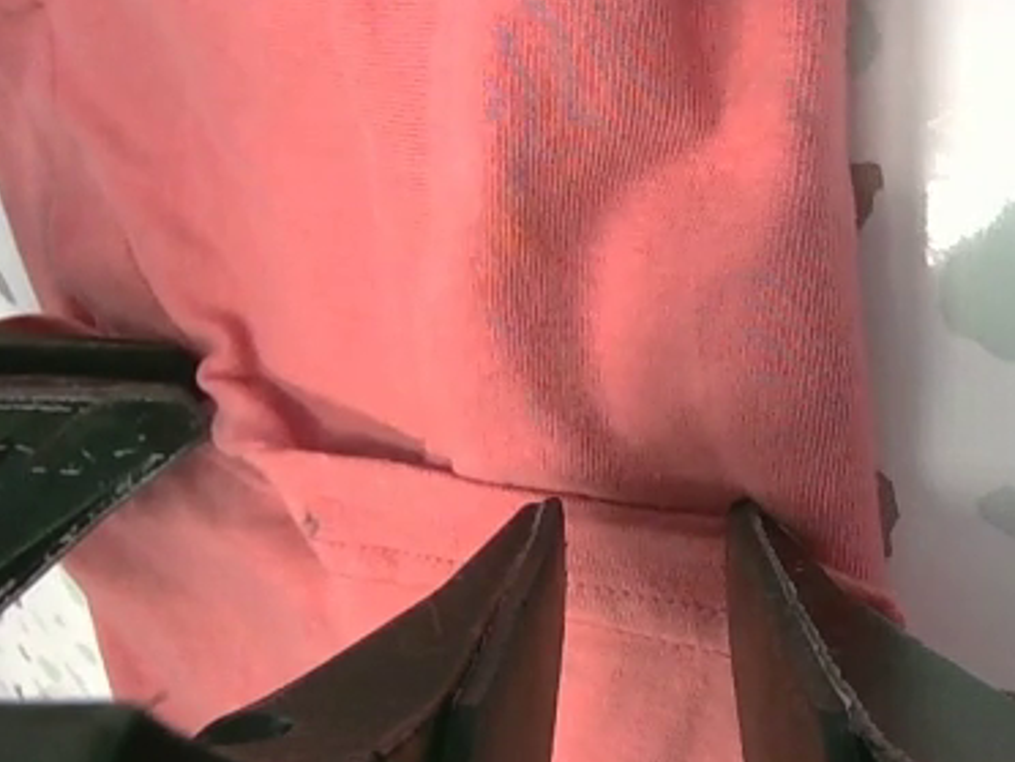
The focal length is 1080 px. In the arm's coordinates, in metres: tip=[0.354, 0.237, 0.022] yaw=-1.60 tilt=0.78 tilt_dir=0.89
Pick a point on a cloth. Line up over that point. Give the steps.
Cloth: at (399, 66)
Spot straight below the gripper: (644, 528)
Error right in the picture ≈ -0.038 m
Error up in the picture ≈ 0.060 m
Picture right, in the arm's axes = (cos(yaw), sin(yaw)) = (cos(-1.60), sin(-1.60)) = (-0.029, -1.000)
Picture up, in the arm's axes = (-sin(yaw), cos(yaw)) = (1.000, -0.029)
Move = error right · picture right + error up · picture up = -0.038 · (-0.029, -1.000) + 0.060 · (1.000, -0.029) = (0.061, 0.036) m
Target = tip + move = (0.354, 0.237) + (0.061, 0.036) = (0.415, 0.273) m
Distance to move = √(0.061² + 0.036²) = 0.071 m
Lined up before the move (within 0.02 m)? 0.071 ≥ 0.02, so no
